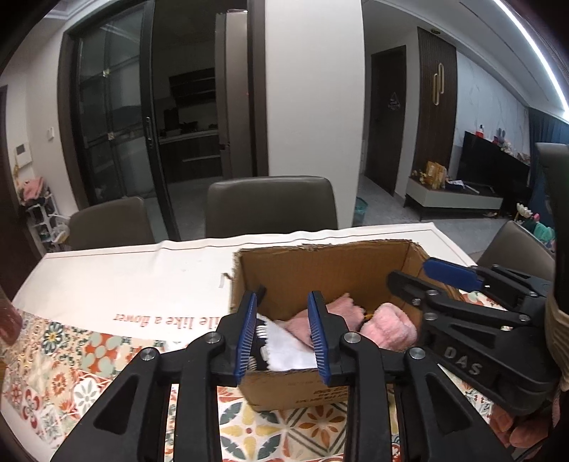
Comparing the point at (220,293) and the point at (169,181), the smaller distance from the camera belongs to the point at (220,293).
Seen from the camera, the point at (108,133) lies at a depth of 3.4ft.
Compared with the point at (116,218), the point at (461,210) is farther from the lens by 5.1ft.
Looking through the camera, the point at (439,195) is about 6.2ft away.
The distance from the point at (220,293) to the point at (108,133) is 5.0ft.
The distance from the camera to the point at (379,77) is 7.6ft.
